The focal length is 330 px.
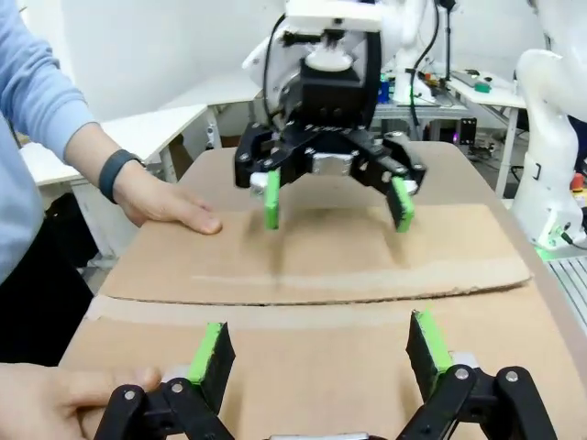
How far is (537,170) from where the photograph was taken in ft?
1.701

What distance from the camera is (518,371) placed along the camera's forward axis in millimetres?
88

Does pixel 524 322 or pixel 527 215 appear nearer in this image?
pixel 524 322

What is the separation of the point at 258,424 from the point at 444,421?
113 millimetres

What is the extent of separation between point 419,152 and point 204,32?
2.401m

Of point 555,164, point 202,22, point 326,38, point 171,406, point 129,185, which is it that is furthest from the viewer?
point 202,22

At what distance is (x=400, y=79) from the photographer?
4.496 ft

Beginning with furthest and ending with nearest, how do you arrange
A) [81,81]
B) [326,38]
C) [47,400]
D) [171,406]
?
[81,81] > [326,38] > [47,400] > [171,406]

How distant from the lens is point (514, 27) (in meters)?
2.107

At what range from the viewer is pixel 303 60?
0.827 ft

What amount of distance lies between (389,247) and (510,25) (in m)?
3.194

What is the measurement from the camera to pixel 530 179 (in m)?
0.542

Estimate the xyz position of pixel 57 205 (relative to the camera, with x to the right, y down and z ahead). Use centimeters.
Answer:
(-148.3, -18.7, 164.1)

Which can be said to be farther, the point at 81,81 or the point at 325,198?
the point at 81,81

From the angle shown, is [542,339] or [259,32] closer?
[542,339]

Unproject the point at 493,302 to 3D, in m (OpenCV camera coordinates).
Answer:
(0.134, 0.046, 0.200)

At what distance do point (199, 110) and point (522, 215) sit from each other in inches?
44.43

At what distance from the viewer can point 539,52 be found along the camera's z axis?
0.447 metres

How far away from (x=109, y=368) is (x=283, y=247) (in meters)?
0.162

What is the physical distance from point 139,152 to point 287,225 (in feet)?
2.445

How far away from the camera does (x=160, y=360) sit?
0.619 feet

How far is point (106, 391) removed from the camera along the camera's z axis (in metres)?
0.145

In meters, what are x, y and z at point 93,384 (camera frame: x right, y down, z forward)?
(-0.113, 0.081, 0.144)
